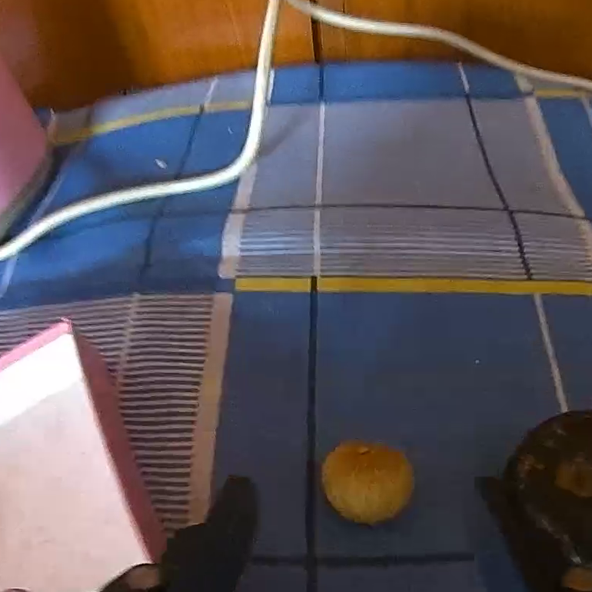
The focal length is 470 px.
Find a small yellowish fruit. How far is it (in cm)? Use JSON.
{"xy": [367, 480], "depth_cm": 13.3}
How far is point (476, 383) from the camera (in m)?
0.173
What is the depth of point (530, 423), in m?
0.165
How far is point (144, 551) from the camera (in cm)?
10.8
